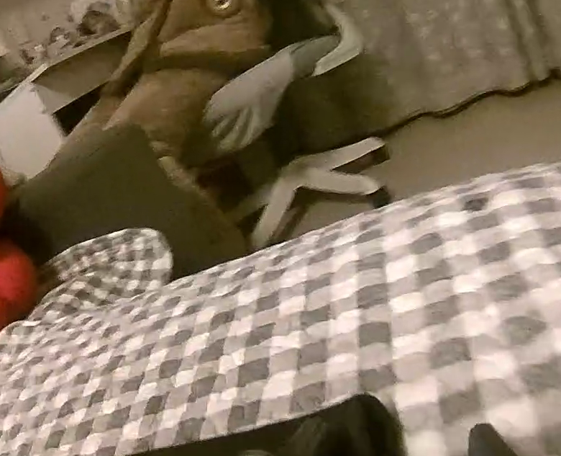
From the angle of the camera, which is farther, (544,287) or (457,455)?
(544,287)

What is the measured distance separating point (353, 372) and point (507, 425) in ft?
0.255

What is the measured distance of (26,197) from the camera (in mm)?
701

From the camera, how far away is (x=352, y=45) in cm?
129.8

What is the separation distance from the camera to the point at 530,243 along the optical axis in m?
0.235

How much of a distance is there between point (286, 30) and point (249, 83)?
26.1 centimetres

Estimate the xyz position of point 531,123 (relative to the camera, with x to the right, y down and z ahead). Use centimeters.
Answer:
(67.3, -30.6, 134.3)

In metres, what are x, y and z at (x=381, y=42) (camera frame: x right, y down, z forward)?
(0.297, -0.596, 1.624)

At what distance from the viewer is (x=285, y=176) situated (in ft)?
4.726

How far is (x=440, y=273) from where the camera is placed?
251 millimetres

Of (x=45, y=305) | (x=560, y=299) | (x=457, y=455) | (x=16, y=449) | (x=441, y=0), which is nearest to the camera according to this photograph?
(x=457, y=455)

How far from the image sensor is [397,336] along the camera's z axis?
0.745 feet

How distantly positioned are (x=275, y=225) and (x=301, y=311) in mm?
1044

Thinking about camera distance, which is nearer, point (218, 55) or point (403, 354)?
point (403, 354)

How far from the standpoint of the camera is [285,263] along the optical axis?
348 millimetres

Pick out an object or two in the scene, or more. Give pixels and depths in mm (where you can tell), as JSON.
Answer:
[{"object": "cover", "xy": [464, 294], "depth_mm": 229}, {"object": "dark cloth", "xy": [350, 453]}, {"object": "brown coat", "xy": [205, 12], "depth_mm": 1138}, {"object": "swivel chair", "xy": [249, 99], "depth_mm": 1106}]

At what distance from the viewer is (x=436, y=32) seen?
1550 mm

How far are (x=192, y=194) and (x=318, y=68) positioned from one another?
0.465 metres
